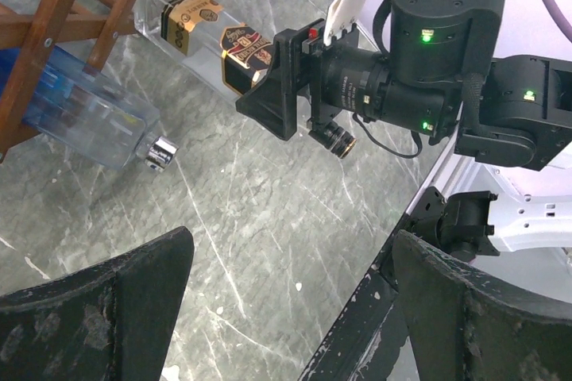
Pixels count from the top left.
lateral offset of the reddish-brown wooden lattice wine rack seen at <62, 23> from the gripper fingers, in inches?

left by 7 inches

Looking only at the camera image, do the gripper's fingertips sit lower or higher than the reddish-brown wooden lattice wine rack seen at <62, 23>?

lower

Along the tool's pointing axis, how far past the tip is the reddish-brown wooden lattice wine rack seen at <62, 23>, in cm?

~17 centimetres

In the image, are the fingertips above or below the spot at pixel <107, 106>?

below

